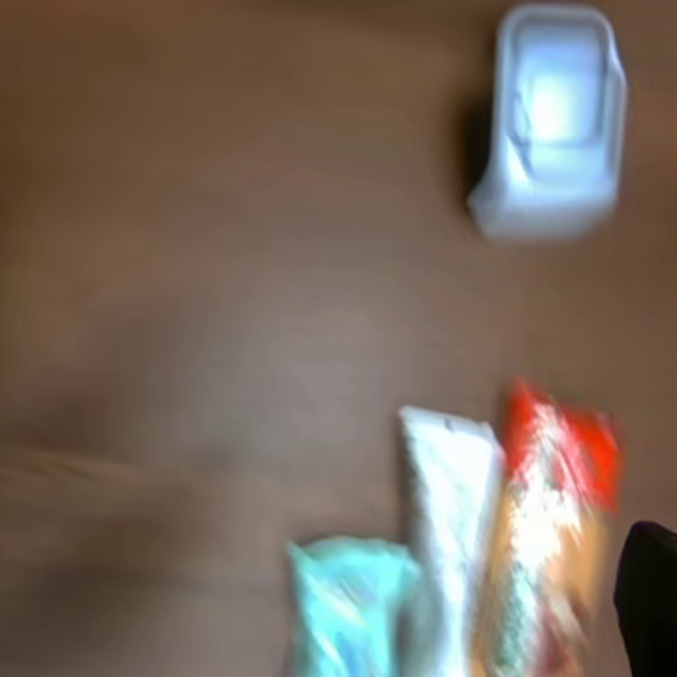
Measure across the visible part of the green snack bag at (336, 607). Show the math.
Physical size ≈ 6.8 cm
Edges: (298, 607), (401, 607)
Size in the image = 401 − 298 = 103 px
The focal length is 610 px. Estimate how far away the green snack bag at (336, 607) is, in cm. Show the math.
Distance = focal length × physical size ÷ size in the image = 610 × 6.8 ÷ 103 = 40.3 cm
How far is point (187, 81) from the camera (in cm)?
46.1
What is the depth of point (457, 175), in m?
0.487
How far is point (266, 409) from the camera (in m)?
0.434
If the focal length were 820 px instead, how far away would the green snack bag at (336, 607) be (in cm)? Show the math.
Distance = focal length × physical size ÷ size in the image = 820 × 6.8 ÷ 103 = 54.1 cm
